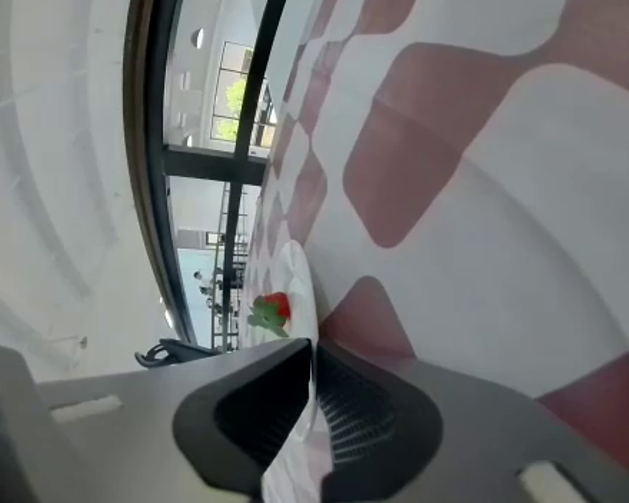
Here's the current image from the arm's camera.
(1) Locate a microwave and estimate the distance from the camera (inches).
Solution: This photo doesn't show any microwave.
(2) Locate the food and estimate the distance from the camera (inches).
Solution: (x=272, y=312), 6.7 inches
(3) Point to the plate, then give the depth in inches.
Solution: (x=289, y=280), 7.1 inches
